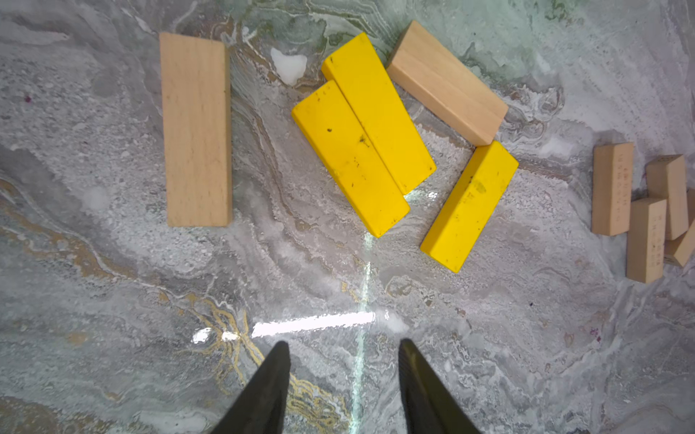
How far into the scene is the tan wood block near (196, 104), counting from the camera?
[A] 0.12 m
[B] 0.21 m
[C] 0.07 m
[A]
What is the longest dimension of the yellow building block near (327, 121)?
[A] 0.20 m
[B] 0.92 m
[C] 0.09 m
[D] 0.42 m
[C]
Estimate the distance between the camera and the yellow building block near (327, 121).
[A] 0.08 m
[B] 0.14 m
[B]
Can you estimate how far the tan wood block near (196, 104) is from the yellow building block near (327, 121)?
[A] 0.04 m
[B] 0.07 m
[B]
Tell me the width of the yellow building block near (327, 121) in the real world. Answer in metres. Round it.
0.03 m
